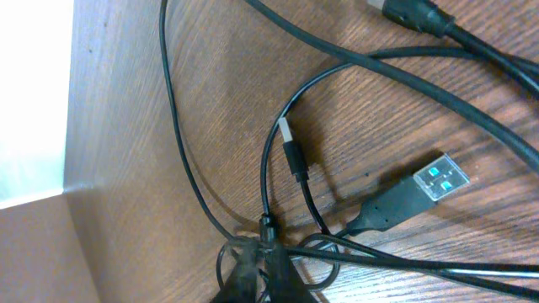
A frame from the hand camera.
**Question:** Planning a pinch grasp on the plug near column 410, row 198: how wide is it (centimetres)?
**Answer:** 1.3 cm

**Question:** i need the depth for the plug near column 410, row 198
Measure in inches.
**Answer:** 4.0 in

